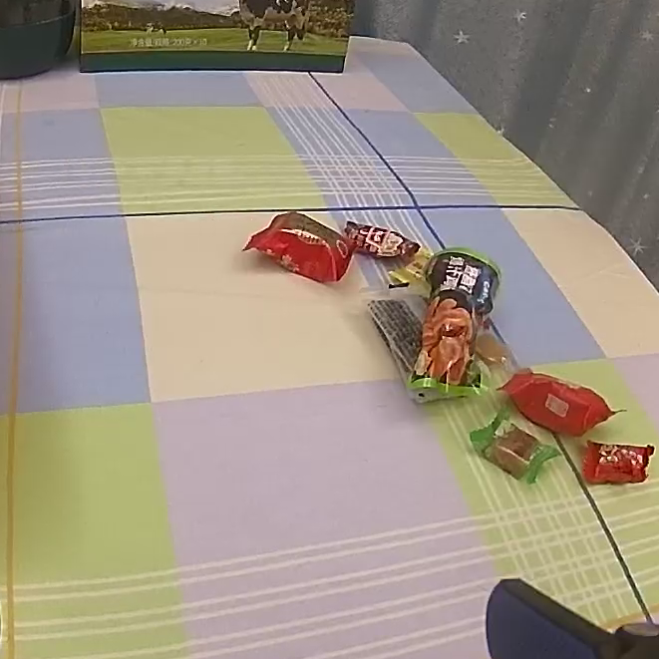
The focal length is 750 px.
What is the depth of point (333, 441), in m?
0.38
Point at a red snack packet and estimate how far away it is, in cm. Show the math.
Position in the image: (299, 243)
Opposite edges: (266, 227), (347, 267)
Size in pixels = √((347 - 266)² + (267 - 227)²) = 90 px
Real size ≈ 5.7 cm
Distance = focal length · real size / size in pixels = 750 · 5.7 / 90 = 47.5 cm
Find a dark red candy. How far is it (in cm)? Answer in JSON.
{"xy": [609, 464], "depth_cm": 36.9}
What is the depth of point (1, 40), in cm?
61.3
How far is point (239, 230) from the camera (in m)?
0.50
